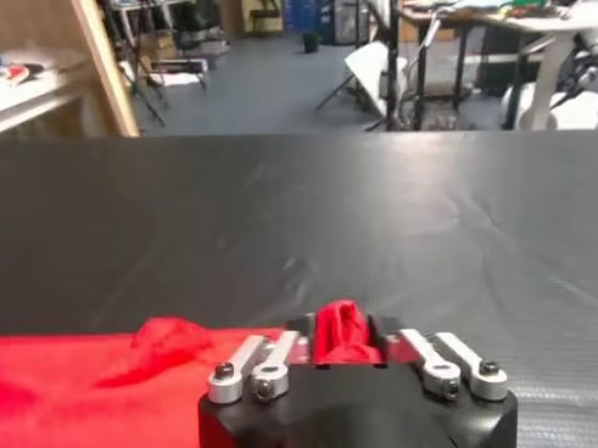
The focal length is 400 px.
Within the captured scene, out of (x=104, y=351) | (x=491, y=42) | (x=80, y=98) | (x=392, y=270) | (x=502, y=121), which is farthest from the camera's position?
(x=491, y=42)

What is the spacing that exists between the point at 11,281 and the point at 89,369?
0.135 metres

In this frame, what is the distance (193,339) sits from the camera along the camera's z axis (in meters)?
0.249

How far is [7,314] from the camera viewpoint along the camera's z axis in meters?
0.271

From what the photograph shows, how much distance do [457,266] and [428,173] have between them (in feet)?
0.463

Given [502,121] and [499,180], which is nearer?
[499,180]

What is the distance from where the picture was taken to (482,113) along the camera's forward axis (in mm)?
2889

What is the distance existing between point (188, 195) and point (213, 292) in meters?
0.149

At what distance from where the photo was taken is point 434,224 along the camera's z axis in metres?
0.312

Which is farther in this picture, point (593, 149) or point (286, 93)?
point (286, 93)

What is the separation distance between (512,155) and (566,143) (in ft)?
0.238

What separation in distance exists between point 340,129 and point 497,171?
99.81 inches

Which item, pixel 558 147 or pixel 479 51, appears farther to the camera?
pixel 479 51

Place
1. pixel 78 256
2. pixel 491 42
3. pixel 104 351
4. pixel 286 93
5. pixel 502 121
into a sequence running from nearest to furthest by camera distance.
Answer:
1. pixel 104 351
2. pixel 78 256
3. pixel 502 121
4. pixel 491 42
5. pixel 286 93

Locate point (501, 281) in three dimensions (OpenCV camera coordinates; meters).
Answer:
(0.131, 0.037, 0.250)

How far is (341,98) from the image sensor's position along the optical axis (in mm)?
3524

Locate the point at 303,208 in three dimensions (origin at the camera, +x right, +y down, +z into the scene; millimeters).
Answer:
(5, -13, 349)

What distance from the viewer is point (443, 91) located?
3.256 meters

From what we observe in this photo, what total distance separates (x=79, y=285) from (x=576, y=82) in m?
1.879

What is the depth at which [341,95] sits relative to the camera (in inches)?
140.21

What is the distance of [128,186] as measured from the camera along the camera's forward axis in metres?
0.417

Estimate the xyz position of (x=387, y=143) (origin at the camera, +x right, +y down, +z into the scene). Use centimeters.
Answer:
(10.3, -9.3, 45.7)

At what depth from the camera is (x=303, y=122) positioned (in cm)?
303.8
